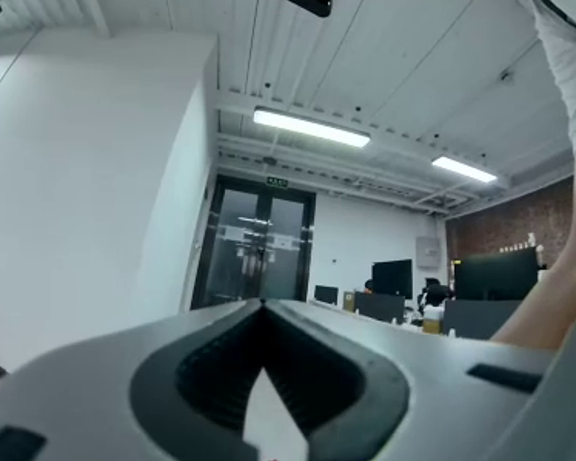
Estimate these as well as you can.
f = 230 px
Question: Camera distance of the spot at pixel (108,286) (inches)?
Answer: The camera is 40.1 in from the spot at pixel (108,286).

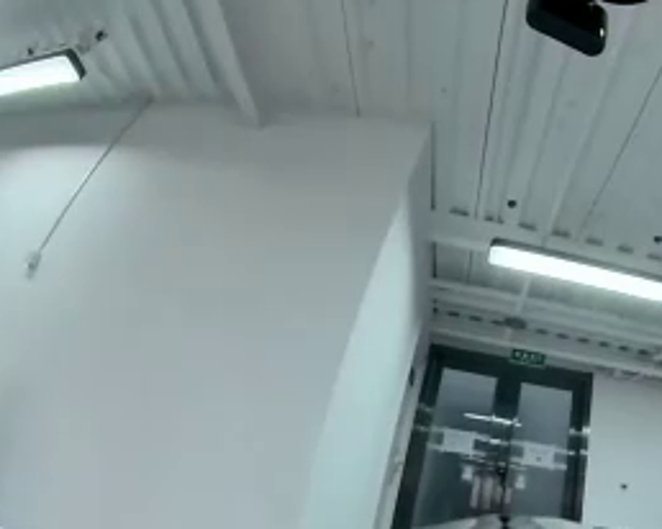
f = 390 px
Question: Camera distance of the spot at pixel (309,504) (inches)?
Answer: The camera is 47.9 in from the spot at pixel (309,504).

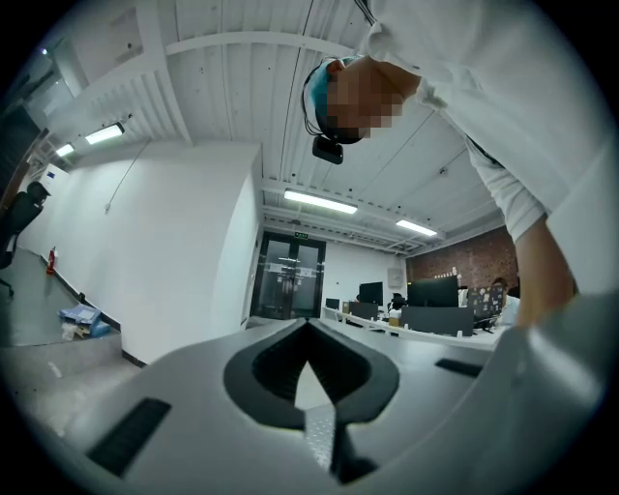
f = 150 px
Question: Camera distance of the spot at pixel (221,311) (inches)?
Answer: The camera is 51.0 in from the spot at pixel (221,311).

